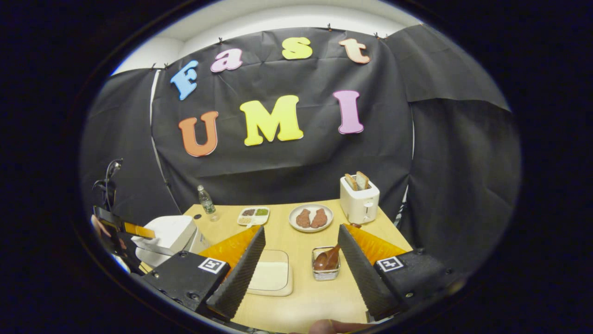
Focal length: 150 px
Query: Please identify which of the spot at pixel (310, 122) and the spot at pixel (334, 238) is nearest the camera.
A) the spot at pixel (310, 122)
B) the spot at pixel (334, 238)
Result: B) the spot at pixel (334, 238)
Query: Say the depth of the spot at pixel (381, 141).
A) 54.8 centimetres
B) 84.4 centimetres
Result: B) 84.4 centimetres
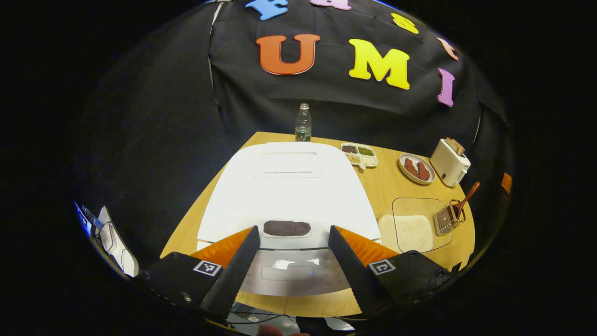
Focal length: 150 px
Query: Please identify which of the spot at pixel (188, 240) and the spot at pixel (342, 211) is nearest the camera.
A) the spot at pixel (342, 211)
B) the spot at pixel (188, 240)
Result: A) the spot at pixel (342, 211)
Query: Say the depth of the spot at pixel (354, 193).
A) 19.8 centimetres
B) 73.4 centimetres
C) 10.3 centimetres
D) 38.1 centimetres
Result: A) 19.8 centimetres
